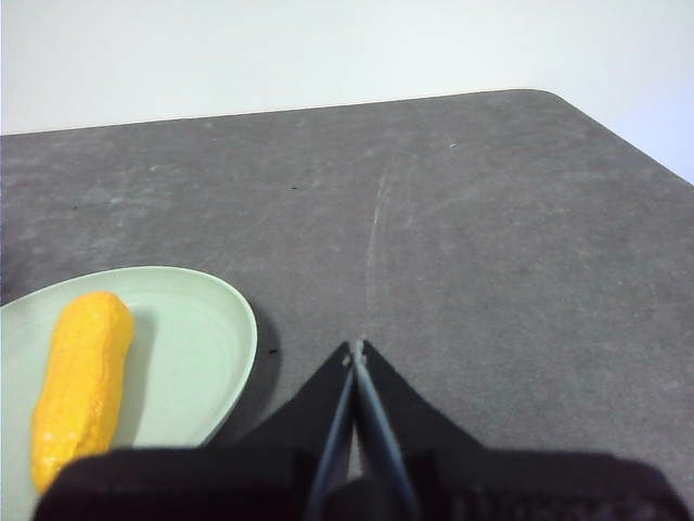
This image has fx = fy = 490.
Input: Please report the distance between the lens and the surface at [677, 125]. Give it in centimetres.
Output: About 78.7 cm
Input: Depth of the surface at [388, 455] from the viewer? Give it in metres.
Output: About 0.083 m
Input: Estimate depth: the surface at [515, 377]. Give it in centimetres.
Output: About 27.8 cm
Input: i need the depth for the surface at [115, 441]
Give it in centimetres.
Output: About 25.4 cm
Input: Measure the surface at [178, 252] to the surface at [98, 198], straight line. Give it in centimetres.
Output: About 17.0 cm
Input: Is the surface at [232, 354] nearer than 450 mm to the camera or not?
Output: Yes
